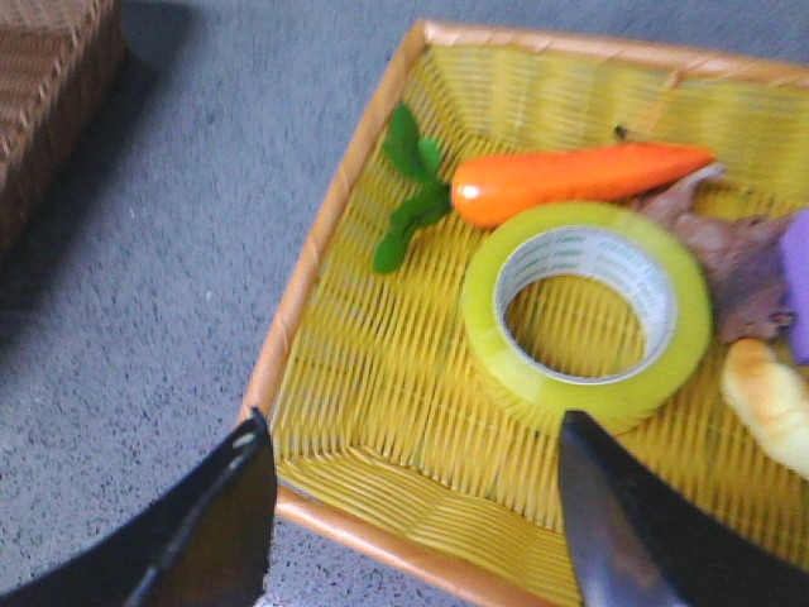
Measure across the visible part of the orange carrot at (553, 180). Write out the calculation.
True size: about 14.1 cm
Edge pixels: (451, 197), (712, 154)
Size in pixels = sqrt((712 - 451)^2 + (197 - 154)^2) = 265 px
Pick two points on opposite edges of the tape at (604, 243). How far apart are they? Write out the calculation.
True size: about 11.1 cm
Edge pixels: (464, 318), (709, 318)
Size in pixels = 709 - 464 = 245 px
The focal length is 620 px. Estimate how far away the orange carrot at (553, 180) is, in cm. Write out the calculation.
Distance = focal length * true size / size in pixels = 620 * 14.1 / 265 = 33.0 cm
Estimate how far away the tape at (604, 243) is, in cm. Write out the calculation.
Distance = focal length * true size / size in pixels = 620 * 11.1 / 245 = 28.1 cm
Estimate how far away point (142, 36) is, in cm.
49.3
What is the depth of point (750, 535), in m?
0.28
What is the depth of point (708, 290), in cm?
31.4
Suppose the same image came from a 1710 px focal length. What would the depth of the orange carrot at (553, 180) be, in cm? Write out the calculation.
Distance = focal length * true size / size in pixels = 1710 * 14.1 / 265 = 91.0 cm
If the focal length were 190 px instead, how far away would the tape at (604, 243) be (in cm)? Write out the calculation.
Distance = focal length * true size / size in pixels = 190 * 11.1 / 245 = 8.6 cm
